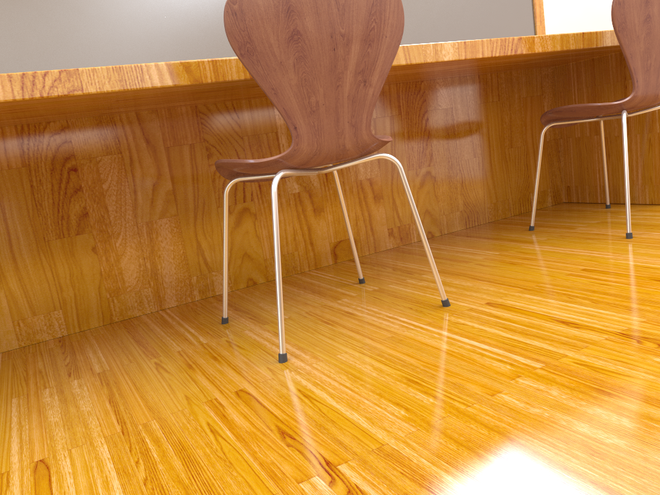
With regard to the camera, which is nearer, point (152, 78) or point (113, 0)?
point (152, 78)

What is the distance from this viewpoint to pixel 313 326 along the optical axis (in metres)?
1.29

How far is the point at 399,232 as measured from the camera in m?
2.02

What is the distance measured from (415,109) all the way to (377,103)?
0.16m

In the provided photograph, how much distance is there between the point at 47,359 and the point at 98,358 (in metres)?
0.15

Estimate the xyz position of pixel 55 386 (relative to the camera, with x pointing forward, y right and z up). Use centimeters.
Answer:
(116, -56, -28)

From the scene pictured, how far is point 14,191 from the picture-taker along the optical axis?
4.74ft

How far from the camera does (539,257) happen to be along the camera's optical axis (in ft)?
5.20

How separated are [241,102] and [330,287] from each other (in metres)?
0.61

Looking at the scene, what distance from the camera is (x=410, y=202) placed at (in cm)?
124

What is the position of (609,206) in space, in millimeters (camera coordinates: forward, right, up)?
(2129, 1041, 152)

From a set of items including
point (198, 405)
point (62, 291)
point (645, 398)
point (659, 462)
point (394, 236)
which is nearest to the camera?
point (659, 462)

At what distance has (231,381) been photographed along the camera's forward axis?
1048 mm

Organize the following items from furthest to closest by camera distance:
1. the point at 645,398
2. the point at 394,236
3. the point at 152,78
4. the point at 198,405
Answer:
the point at 394,236, the point at 152,78, the point at 198,405, the point at 645,398

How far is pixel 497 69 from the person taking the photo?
203 centimetres

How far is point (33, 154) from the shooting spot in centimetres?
146

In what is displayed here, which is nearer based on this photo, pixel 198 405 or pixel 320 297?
pixel 198 405

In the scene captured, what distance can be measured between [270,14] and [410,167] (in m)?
1.07

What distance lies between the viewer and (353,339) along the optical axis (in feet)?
3.82

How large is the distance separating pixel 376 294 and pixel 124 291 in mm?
704

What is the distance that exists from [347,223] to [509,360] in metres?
0.68

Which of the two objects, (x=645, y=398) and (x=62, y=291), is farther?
(x=62, y=291)

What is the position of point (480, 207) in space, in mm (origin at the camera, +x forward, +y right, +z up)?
(2191, 577, 154)
